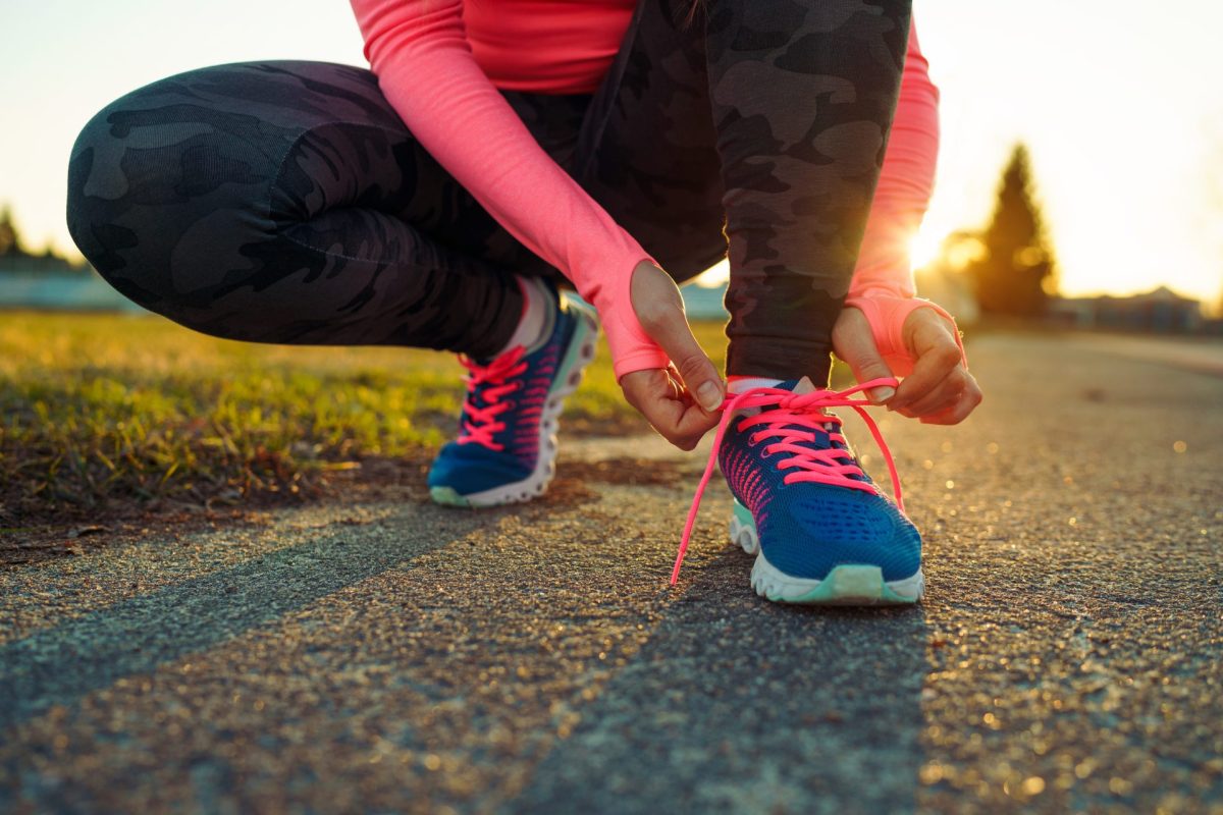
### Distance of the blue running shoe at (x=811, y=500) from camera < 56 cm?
no

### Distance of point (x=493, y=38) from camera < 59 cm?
no

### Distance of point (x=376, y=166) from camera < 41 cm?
no

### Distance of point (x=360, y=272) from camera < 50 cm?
no

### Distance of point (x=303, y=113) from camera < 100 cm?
yes

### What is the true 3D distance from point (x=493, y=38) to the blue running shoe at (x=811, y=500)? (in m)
0.424 m

